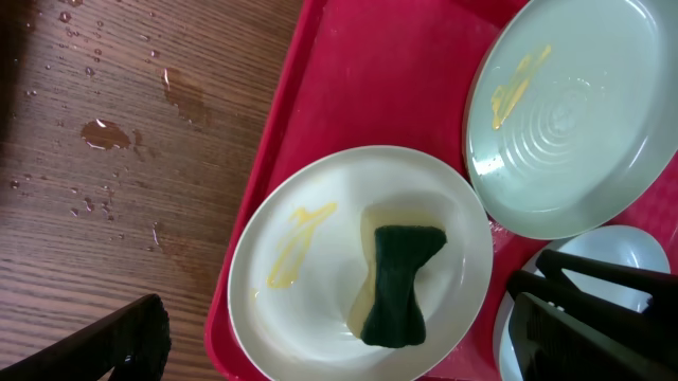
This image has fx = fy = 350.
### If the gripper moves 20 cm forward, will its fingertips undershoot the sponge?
Nope.

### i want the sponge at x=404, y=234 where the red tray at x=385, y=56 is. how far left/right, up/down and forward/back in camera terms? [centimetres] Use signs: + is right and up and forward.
(-1.2, +11.4, -0.2)

